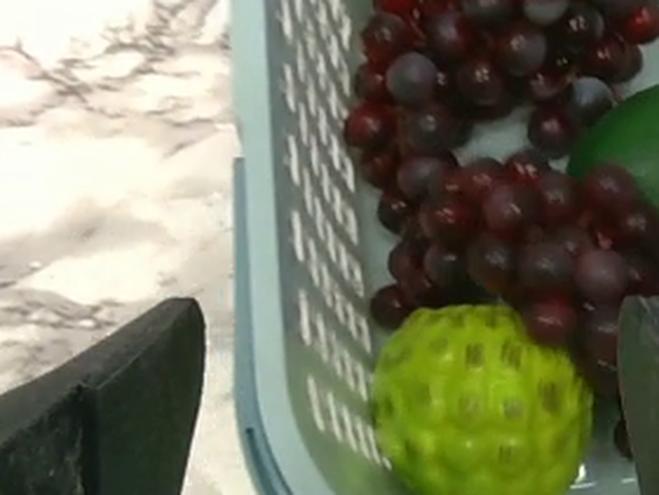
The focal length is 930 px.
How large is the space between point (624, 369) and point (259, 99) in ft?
0.410

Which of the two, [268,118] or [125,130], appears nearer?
[268,118]

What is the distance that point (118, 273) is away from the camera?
40.4cm

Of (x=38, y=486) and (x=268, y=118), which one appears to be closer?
(x=38, y=486)

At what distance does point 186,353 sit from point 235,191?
0.089 m

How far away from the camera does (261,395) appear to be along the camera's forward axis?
0.671ft

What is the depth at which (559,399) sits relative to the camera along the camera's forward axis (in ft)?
0.954

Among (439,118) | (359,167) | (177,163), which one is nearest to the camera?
(439,118)

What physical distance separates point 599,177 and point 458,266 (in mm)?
58

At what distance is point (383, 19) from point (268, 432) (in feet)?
0.684

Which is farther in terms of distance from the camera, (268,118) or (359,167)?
(359,167)

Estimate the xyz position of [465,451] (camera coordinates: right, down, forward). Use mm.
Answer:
(43, 63, 287)

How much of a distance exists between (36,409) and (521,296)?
0.219 meters

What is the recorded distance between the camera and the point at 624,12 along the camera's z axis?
34.9 centimetres

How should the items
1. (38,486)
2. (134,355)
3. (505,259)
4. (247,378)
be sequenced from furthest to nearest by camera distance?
(505,259) → (247,378) → (134,355) → (38,486)

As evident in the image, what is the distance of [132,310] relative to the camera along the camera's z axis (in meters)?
0.398

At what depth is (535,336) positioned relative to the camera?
29.4 cm

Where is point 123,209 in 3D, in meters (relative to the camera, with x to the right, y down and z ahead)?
(-0.088, -0.017, 0.414)

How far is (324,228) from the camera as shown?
0.299 metres

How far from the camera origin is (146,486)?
0.406 feet

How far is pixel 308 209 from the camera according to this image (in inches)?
10.47

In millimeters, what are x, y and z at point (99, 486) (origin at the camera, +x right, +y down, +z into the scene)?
(-25, 26, 107)

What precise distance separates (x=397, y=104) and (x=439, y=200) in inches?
2.28
